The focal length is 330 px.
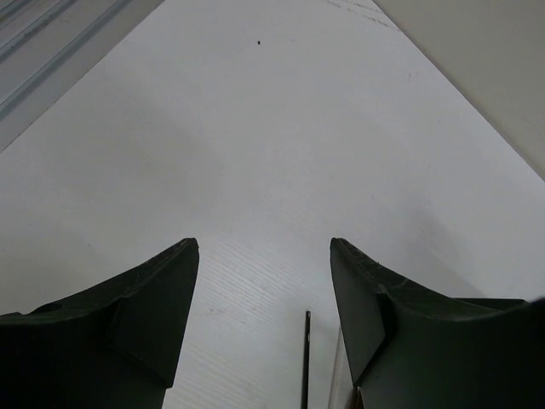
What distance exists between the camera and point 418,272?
408 mm

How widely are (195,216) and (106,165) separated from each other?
0.08 metres

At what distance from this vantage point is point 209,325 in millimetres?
281

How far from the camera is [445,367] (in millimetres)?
54

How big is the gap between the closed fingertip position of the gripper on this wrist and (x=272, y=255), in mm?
176

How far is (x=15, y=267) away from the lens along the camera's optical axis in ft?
0.76

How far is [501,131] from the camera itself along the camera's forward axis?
22.43 inches

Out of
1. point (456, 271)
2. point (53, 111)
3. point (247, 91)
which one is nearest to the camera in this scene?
point (53, 111)

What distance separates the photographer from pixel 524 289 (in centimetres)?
50.5

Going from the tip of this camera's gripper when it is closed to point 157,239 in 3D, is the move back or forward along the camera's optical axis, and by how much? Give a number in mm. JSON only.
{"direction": "forward", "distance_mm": 128}

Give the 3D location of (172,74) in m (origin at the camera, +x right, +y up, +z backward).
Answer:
(-0.098, 0.128, -0.316)

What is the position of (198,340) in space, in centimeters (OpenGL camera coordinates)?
(-6.3, -10.9, -27.5)

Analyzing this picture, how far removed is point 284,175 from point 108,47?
0.662ft

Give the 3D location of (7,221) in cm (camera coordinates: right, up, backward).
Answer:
(-19.0, -0.8, -23.4)

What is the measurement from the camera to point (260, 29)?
377mm

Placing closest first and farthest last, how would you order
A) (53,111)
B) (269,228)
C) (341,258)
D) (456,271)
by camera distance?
(341,258), (53,111), (269,228), (456,271)

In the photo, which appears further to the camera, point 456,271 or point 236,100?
point 456,271

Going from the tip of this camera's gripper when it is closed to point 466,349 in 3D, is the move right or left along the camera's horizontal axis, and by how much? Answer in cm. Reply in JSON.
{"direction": "right", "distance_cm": 3.4}

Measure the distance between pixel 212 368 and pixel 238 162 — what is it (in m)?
0.19

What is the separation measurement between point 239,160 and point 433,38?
0.38 meters

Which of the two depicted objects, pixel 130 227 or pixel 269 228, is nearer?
pixel 130 227

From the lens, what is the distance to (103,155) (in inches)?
10.72

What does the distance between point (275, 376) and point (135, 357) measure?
24.5 centimetres

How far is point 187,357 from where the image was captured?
0.880ft

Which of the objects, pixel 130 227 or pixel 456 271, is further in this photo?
pixel 456 271

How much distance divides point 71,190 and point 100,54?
5.06 inches

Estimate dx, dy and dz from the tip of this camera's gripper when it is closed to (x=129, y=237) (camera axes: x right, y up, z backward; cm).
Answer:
(-11.2, -0.6, -11.8)
